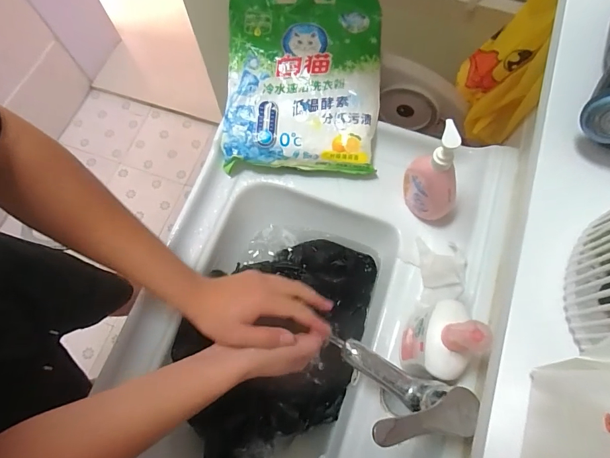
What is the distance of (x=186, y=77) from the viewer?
1.792m

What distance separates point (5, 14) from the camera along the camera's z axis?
49.83 inches

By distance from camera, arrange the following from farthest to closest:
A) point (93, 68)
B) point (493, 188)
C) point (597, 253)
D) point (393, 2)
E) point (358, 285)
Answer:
point (93, 68)
point (393, 2)
point (358, 285)
point (493, 188)
point (597, 253)

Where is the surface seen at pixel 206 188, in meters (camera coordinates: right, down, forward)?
(-0.162, -0.066, 0.616)

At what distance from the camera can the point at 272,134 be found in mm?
613

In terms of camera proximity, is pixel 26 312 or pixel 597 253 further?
pixel 26 312

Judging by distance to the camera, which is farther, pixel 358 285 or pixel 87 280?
pixel 87 280

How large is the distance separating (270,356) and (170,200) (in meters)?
1.147

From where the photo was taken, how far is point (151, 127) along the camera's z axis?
5.137ft

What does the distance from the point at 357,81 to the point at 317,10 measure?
0.149 m

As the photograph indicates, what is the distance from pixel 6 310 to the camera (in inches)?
21.56

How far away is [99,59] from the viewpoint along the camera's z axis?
5.832 ft

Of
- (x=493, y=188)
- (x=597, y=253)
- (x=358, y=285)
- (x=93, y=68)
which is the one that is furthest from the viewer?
(x=93, y=68)

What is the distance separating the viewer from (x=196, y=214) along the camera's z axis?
60.7 cm

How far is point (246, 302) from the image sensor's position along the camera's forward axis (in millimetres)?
415

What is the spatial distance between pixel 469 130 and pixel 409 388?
1.586 ft

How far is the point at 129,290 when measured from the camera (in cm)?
92.5

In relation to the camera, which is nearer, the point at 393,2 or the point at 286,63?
the point at 286,63

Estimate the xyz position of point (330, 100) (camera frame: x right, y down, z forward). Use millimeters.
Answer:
(42, -214, 624)

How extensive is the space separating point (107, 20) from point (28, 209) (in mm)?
1725

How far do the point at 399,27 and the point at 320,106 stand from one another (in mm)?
316

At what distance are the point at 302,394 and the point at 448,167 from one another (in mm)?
397

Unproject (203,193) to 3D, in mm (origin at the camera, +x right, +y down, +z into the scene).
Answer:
(-166, -58, 614)
